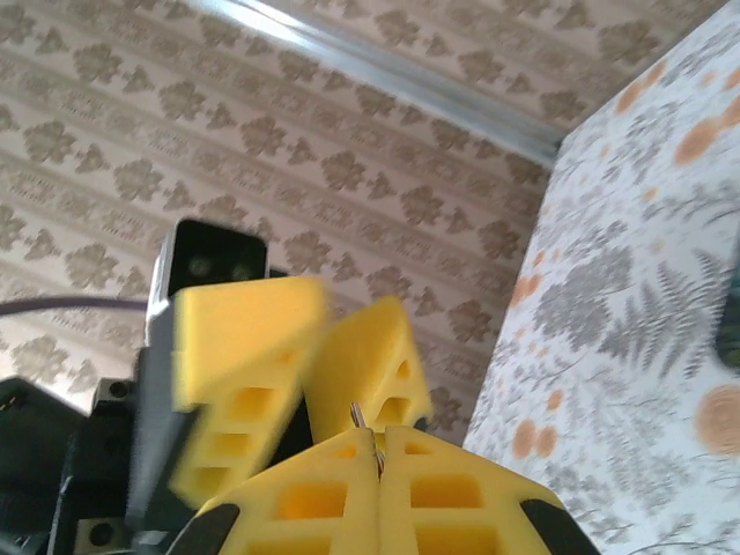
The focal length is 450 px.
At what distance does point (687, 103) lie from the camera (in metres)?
0.407

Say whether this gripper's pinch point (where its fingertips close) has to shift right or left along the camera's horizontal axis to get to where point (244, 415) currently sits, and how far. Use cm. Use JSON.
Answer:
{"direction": "left", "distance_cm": 3.1}

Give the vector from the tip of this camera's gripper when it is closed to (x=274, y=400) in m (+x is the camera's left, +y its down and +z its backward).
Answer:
(0.025, -0.006, -0.015)

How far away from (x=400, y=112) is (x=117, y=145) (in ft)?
1.444

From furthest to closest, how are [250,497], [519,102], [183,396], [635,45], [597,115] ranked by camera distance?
[519,102] → [597,115] → [635,45] → [183,396] → [250,497]

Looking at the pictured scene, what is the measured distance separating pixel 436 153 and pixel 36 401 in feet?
2.138

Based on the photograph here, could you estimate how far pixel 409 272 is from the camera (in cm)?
70.2

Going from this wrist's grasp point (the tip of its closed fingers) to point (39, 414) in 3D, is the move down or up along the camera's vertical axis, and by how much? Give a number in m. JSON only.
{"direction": "down", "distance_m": 0.023}

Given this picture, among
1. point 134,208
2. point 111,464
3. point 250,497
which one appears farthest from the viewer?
point 134,208

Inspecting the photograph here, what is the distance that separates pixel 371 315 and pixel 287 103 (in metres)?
0.665

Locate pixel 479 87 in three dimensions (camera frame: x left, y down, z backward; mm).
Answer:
(-167, -300, -709)

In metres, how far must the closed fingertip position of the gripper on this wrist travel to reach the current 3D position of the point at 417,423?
0.045

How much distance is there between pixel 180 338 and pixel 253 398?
0.88 inches

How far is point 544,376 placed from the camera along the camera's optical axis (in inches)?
17.99

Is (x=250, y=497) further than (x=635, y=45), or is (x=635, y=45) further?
(x=635, y=45)

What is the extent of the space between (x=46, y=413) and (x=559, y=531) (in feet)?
0.705

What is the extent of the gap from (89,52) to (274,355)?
2.636 feet

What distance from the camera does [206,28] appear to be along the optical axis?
718 millimetres

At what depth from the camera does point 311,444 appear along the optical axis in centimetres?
15.0

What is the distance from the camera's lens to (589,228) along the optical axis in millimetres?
490

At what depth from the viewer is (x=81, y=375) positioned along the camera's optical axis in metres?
0.614

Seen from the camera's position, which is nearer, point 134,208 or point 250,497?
point 250,497

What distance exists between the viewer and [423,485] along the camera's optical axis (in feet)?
0.235

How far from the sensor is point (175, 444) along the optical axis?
0.098 metres

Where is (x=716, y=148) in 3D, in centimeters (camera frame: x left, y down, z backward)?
(-26.5, -10.0, -34.5)

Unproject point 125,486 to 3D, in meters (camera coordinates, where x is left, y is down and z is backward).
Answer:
(0.075, 0.064, -0.136)

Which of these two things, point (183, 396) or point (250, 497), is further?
point (183, 396)
